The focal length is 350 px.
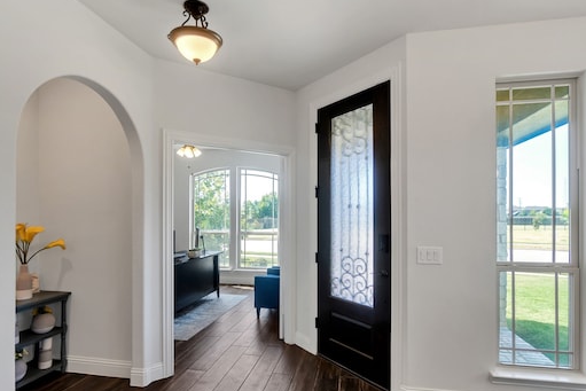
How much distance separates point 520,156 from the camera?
270 centimetres

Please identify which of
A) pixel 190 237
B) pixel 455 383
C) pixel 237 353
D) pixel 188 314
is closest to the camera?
pixel 455 383

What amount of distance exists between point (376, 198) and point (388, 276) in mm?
631

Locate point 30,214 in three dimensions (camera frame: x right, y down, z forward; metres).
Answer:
(-2.29, 0.17, 2.87)

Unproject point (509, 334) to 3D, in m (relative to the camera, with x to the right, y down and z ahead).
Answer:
(1.59, 1.03, 2.67)

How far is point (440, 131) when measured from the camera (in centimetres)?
265

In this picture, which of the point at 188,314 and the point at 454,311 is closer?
the point at 454,311

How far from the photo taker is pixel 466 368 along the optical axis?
8.41ft

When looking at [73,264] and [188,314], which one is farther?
[188,314]

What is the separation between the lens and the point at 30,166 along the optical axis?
287cm

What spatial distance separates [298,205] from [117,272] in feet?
6.21

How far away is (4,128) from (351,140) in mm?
2539

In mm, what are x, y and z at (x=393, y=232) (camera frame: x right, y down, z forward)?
(771, 286, 2751)

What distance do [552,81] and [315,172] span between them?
197 centimetres

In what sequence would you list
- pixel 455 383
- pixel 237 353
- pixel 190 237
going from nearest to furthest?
pixel 455 383 < pixel 237 353 < pixel 190 237

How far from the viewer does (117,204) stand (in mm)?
2870

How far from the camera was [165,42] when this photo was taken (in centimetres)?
270

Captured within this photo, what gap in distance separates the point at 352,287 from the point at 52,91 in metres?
3.19

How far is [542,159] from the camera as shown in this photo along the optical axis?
2.68 m

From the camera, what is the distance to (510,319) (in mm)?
2673

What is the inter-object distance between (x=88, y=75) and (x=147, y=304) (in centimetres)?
178

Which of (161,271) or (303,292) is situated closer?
(161,271)

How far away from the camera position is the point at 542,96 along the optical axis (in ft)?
8.87
